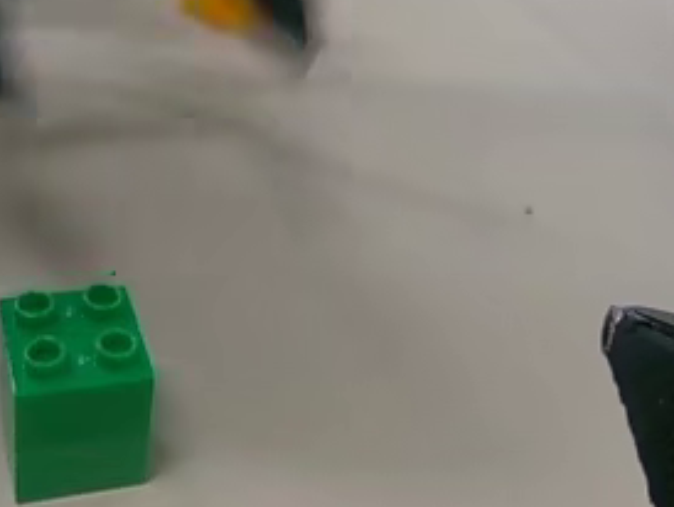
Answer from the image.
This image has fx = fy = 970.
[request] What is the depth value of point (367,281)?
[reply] 11.7 in
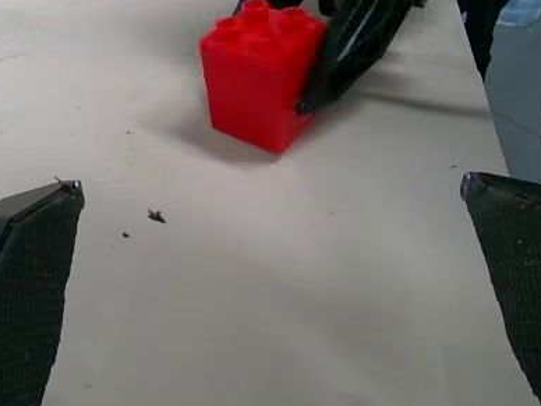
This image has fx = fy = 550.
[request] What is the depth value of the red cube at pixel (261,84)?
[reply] 7.0 in
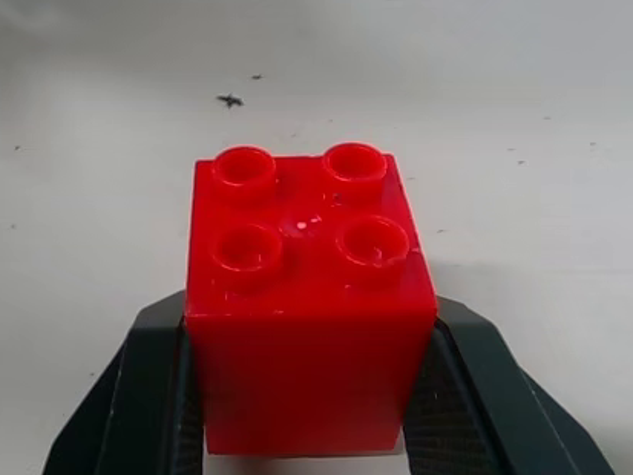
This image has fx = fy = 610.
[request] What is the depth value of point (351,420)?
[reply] 3.5 in
